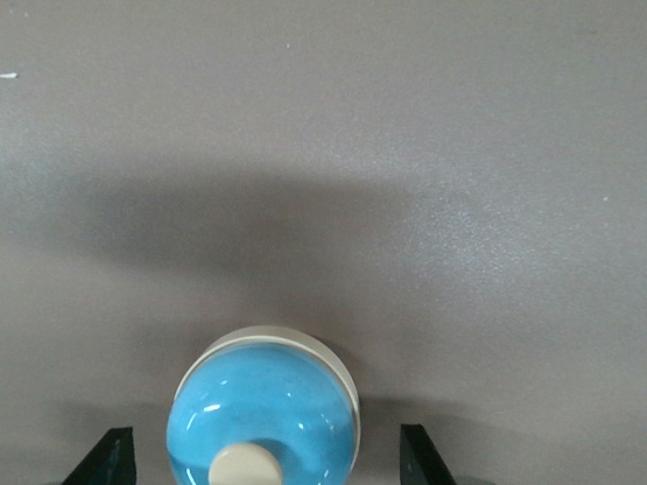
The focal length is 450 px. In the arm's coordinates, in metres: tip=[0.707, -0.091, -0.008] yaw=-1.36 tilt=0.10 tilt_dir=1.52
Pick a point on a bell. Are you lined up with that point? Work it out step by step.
Bell: pixel (264, 434)
Spot straight below the gripper: (266, 434)
Gap right in the picture ≈ 0.005 m
Gap up in the picture ≈ 0.019 m
Picture right, in the arm's axes = (cos(yaw), sin(yaw)) = (cos(-1.36), sin(-1.36)) = (0.209, -0.978)
Picture up, in the arm's axes = (-sin(yaw), cos(yaw)) = (0.978, 0.209)
Move = gap right × picture right + gap up × picture up = 0.005 × (0.209, -0.978) + 0.019 × (0.978, 0.209) = (0.020, -0.001) m
Goal = tip + move = (0.707, -0.091) + (0.020, -0.001) = (0.727, -0.092) m
Distance to move = √(0.020² + (-0.001)²) = 0.02002 m
Lined up (within 0.02 m)? 0.02002 ≥ 0.02, so no
